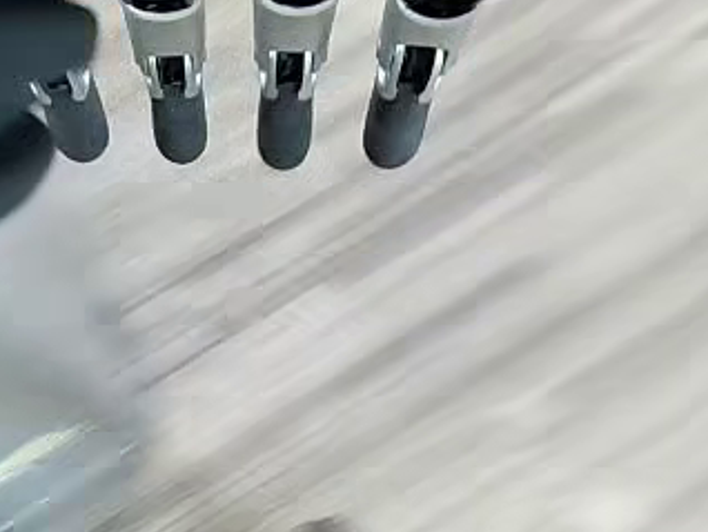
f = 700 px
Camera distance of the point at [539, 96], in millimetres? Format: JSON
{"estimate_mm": 788}
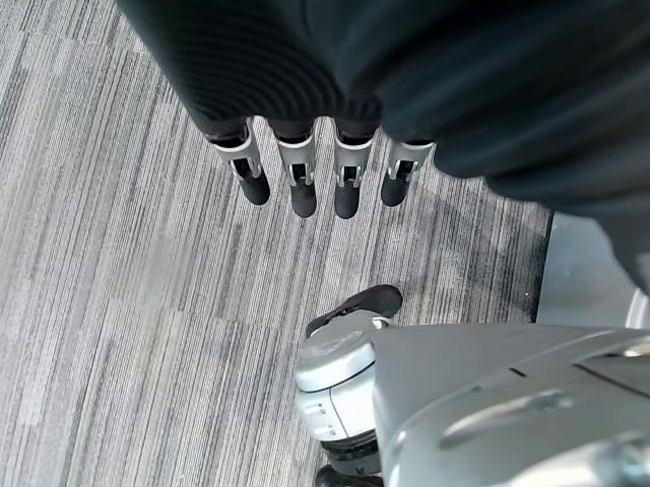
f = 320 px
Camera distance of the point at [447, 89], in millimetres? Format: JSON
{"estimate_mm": 63}
